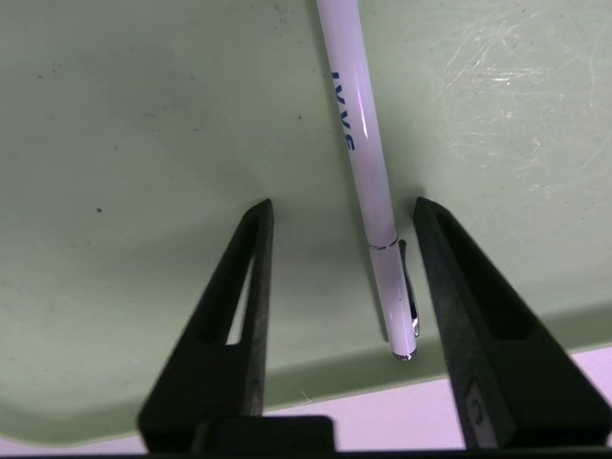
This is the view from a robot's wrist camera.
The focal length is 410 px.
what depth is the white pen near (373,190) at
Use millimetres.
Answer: 110 millimetres
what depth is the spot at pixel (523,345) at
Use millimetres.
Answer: 71 millimetres
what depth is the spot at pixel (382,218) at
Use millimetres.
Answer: 114 millimetres
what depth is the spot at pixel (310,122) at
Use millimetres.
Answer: 107 millimetres
